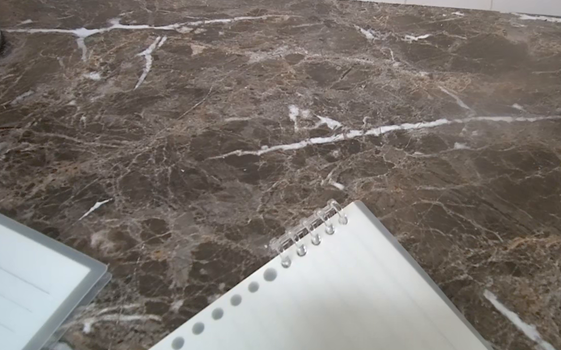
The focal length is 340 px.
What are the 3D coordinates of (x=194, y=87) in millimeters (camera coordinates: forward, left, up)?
(290, 64, 64)

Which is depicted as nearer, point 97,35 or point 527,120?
point 527,120

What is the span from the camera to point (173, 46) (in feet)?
1.07

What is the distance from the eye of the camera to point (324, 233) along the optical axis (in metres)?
0.19

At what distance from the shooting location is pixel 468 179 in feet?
0.67

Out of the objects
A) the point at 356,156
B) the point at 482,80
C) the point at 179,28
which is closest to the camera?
the point at 356,156

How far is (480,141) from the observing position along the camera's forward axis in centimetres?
22.4

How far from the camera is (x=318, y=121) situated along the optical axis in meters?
0.25

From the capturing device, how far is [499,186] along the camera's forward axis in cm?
19.9

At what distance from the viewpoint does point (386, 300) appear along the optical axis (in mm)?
161

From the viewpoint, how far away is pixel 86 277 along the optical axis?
192 millimetres

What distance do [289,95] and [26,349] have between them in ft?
0.66

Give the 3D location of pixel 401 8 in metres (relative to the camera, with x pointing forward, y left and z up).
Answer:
(0.347, -0.130, 0.167)

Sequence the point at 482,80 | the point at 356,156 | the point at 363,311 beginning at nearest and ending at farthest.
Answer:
the point at 363,311 < the point at 356,156 < the point at 482,80

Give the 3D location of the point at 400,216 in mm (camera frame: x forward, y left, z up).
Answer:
(196, -73, -23)

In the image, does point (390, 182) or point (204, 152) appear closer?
point (390, 182)

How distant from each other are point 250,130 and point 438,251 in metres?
0.15

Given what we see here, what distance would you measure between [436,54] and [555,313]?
0.735 ft

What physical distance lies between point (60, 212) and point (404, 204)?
0.663 feet

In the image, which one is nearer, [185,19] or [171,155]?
[171,155]

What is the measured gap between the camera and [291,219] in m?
0.20

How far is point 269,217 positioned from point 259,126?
2.95 inches

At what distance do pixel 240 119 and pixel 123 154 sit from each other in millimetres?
78
